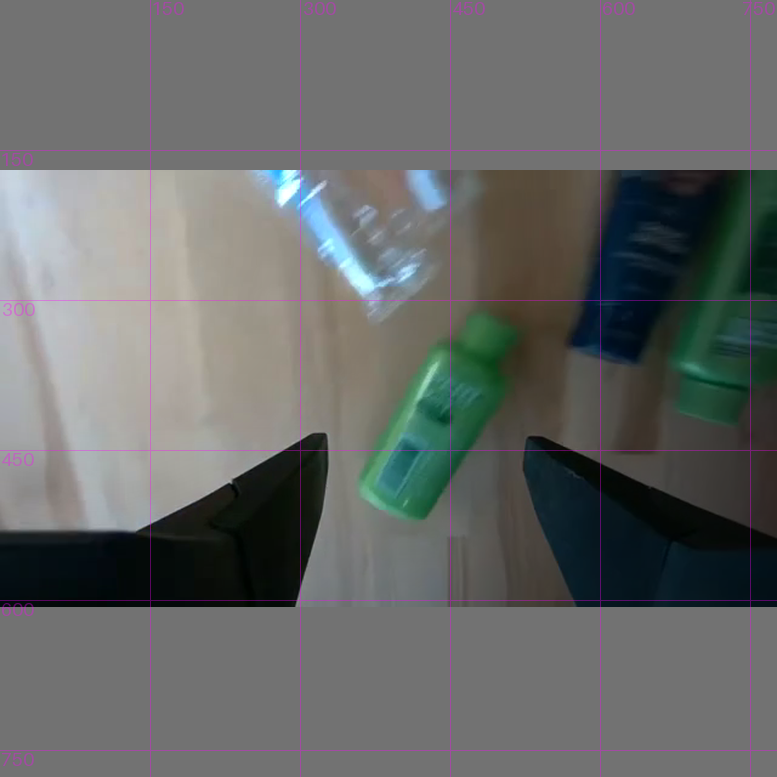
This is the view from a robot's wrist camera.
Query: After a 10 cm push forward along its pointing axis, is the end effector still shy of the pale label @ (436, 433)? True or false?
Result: False.
